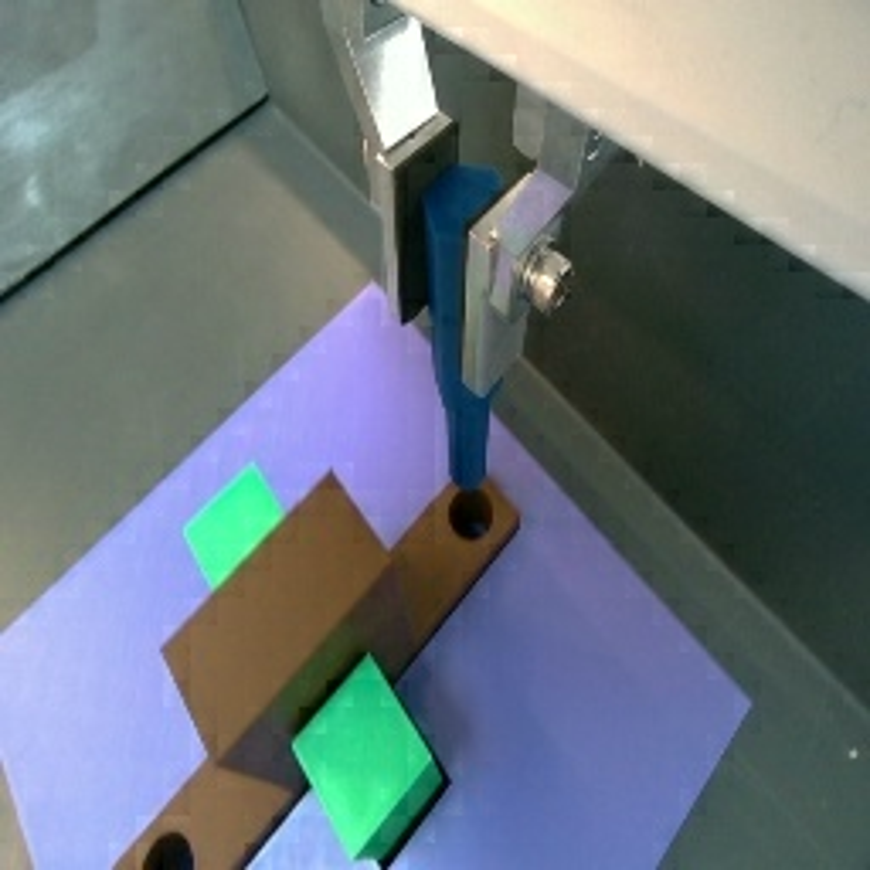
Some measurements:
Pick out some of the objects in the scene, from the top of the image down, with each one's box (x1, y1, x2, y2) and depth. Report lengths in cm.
1. purple sheet: [0, 289, 748, 870], 20.2 cm
2. green block: [184, 462, 282, 591], 18.5 cm
3. brown block with holes: [116, 476, 520, 870], 14.7 cm
4. green block: [292, 656, 442, 860], 15.3 cm

